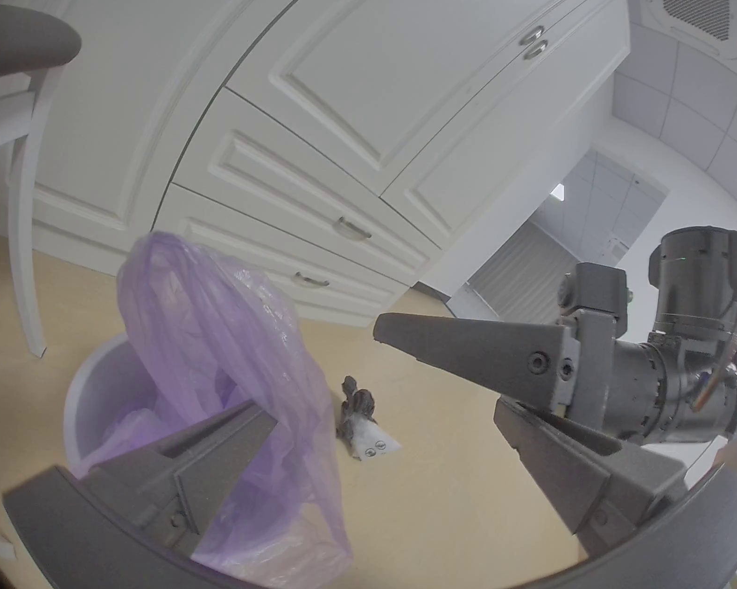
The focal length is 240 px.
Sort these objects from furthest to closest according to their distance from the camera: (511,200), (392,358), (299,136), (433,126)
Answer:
(511,200) → (392,358) → (433,126) → (299,136)

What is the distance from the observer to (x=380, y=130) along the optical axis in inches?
17.02

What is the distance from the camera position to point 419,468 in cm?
60.3

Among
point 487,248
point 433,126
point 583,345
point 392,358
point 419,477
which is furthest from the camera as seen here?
point 487,248

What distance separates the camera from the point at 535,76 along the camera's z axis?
0.420m

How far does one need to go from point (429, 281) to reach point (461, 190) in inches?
56.86

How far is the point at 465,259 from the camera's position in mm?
2082

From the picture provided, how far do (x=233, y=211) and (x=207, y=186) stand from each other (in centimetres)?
6.9

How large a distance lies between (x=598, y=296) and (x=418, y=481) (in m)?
0.692

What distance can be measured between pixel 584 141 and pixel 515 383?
2.936 m

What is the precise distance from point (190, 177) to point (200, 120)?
10.1 centimetres

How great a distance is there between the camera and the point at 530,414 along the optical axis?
6.8 cm

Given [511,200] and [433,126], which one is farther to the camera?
[511,200]

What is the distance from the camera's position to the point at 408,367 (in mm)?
1017

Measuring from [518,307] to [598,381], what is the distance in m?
6.290

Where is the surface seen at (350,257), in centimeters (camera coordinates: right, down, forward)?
(-5.1, -10.2, 66.2)

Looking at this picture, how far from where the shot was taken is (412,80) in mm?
367

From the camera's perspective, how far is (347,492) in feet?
1.412

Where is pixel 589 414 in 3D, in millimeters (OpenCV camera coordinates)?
(75, 43, 58)

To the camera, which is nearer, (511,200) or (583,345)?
(583,345)

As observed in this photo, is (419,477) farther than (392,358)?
No

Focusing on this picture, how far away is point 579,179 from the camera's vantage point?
2862mm

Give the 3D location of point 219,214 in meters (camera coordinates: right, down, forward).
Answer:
(-0.294, -0.152, 0.419)
